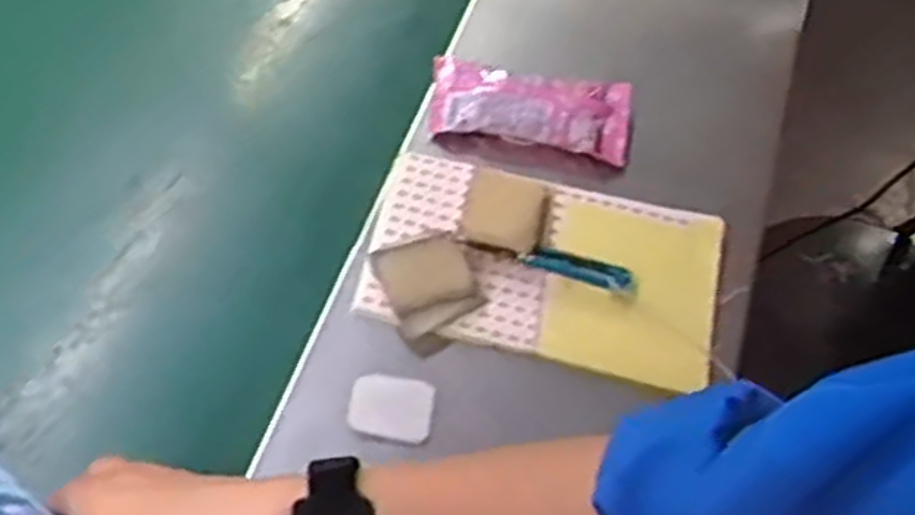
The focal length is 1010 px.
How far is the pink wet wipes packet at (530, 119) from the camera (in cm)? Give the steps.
Edges: (431, 98), (631, 129)
True span ≈ 13.8 cm
Apparent span = √((631 − 431)² + (129 − 98)²) = 202 px
Distance from the camera = focal length × true span / apparent span = 1010 × 13.8 / 202 = 69.0 cm
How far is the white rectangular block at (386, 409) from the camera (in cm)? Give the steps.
Edges: (348, 402), (432, 415)
True span ≈ 4.8 cm
Apparent span = √((432 − 348)² + (415 − 402)²) = 85 px
Distance from the camera = focal length × true span / apparent span = 1010 × 4.8 / 85 = 57.0 cm
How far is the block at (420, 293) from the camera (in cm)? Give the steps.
Edges: (386, 298), (472, 266)
True span ≈ 5.5 cm
Apparent span = √((472 − 386)² + (298 − 266)²) = 92 px
Distance from the camera = focal length × true span / apparent span = 1010 × 5.5 / 92 = 60.4 cm
